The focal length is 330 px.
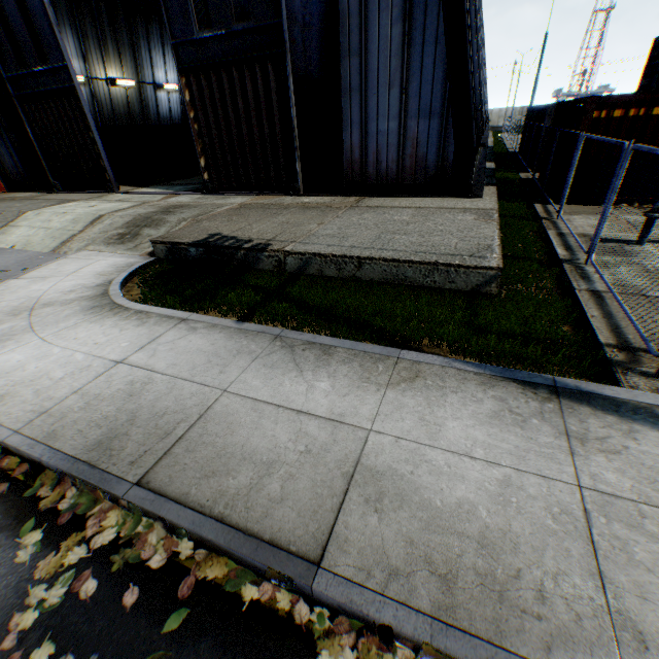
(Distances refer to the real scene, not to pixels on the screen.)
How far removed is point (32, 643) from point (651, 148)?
342 inches

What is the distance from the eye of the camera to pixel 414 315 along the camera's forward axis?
5543 mm

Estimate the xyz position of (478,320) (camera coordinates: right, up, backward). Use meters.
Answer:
(2.40, 0.14, -5.32)

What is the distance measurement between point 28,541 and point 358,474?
294cm

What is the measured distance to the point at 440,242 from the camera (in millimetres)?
6965

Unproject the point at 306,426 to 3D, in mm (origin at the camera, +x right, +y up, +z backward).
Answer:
(-249, -1046, -3541)

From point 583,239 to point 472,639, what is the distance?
357 inches

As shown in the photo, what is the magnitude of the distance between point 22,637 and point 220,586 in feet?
4.48

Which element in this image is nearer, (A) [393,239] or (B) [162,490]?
(B) [162,490]

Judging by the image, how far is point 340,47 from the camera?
10023mm

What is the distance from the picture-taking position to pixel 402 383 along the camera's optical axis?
4.04 metres

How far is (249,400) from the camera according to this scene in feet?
13.0

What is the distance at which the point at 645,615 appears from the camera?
6.81 ft

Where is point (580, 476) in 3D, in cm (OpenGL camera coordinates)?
(219, -128, -288)

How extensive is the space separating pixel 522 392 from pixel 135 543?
13.6ft

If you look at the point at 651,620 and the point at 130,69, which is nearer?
the point at 651,620

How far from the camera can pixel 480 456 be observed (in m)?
3.11

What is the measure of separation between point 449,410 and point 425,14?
36.1ft

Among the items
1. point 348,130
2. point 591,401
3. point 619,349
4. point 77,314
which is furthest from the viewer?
point 348,130

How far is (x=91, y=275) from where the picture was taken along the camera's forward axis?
7.97 m

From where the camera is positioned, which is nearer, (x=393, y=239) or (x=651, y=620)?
(x=651, y=620)

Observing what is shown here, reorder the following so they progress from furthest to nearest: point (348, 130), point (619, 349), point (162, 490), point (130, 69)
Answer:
point (130, 69) > point (348, 130) > point (619, 349) > point (162, 490)

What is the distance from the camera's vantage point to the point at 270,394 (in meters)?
4.00
